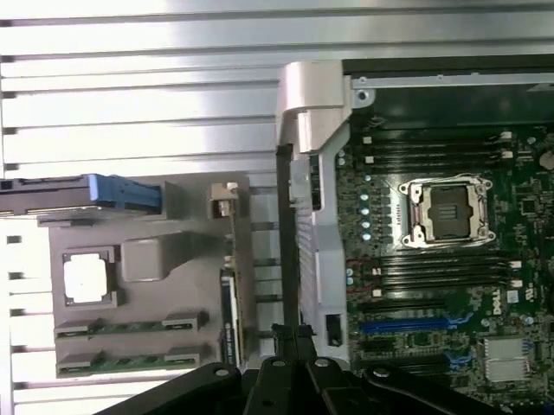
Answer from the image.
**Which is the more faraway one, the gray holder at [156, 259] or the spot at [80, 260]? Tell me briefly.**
The spot at [80, 260], it's more distant.

